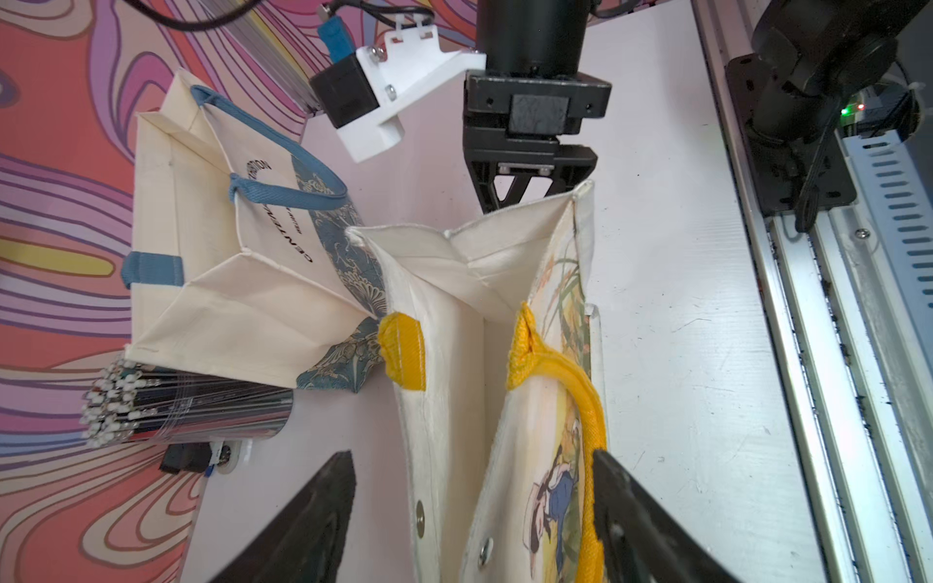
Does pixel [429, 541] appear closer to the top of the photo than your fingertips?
No.
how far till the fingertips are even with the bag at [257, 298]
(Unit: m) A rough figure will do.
The bag at [257, 298] lies ahead of the gripper tips, along the gripper axis, by 0.17 m.
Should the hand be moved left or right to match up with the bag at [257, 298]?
Horizontally, the bag at [257, 298] is offset from the gripper to the left.
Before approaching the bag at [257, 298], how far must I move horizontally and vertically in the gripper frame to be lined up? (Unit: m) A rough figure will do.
To line the gripper up with the bag at [257, 298] in its own frame, it should move 0.17 m left and 0.04 m down.
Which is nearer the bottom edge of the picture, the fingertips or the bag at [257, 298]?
The fingertips are nearer the bottom of the picture than the bag at [257, 298].
